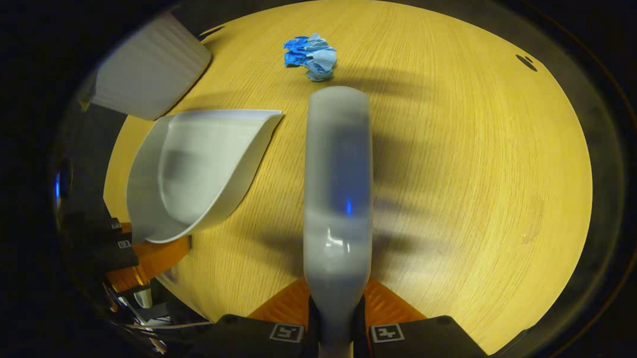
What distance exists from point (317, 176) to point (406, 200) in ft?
0.258

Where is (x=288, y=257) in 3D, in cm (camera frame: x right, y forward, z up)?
(-2.7, 15.1, -7.5)

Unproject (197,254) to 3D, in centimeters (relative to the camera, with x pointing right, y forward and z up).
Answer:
(-14.6, 17.7, -9.6)

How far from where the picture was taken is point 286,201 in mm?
157

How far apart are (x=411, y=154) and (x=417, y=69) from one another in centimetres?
11.3

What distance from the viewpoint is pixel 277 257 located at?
0.503ft

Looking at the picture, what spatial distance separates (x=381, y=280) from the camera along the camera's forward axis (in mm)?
128

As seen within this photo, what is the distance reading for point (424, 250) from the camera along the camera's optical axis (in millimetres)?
124

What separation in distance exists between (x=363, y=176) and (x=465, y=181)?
0.100 meters

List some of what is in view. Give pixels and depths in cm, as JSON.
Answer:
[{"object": "desktop", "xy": [477, 173], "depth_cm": 12.1}, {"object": "broom", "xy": [338, 184], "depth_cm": 9.4}, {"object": "dustpan", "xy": [201, 167], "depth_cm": 18.3}, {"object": "blue trash", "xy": [311, 56], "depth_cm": 15.9}]

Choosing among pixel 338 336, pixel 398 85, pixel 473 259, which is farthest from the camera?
pixel 398 85

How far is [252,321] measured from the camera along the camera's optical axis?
0.198ft

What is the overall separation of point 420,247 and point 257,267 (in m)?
0.145

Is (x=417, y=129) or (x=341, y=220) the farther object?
(x=417, y=129)

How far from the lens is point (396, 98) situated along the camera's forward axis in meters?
0.149

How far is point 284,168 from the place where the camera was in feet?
0.530

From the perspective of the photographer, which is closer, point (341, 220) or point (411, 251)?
point (341, 220)

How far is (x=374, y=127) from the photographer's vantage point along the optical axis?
0.150m
